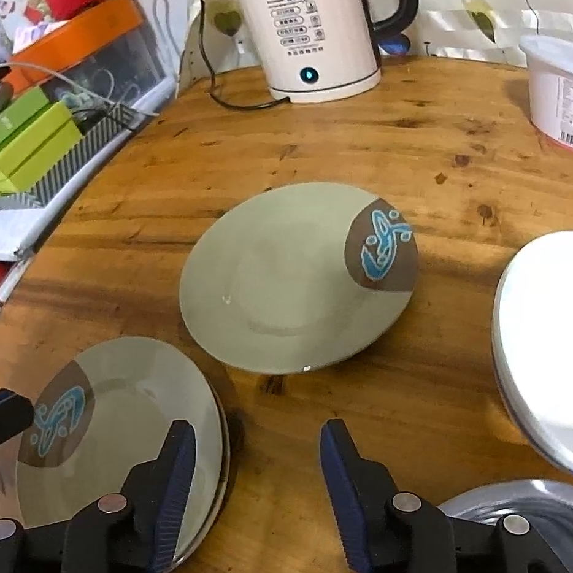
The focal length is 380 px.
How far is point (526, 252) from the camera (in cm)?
12.9
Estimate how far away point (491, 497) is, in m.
0.11
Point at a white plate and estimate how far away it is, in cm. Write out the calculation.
Location: (304, 274)
Edge pixels: (181, 311), (415, 244)
Size in the image = sqrt((415 - 181)^2 + (311 - 244)^2) = 243 px
True size ≈ 14.9 cm
Depth = focal length * true size / size in the image = 380 * 14.9 / 243 = 23.3 cm
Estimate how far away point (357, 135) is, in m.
0.31
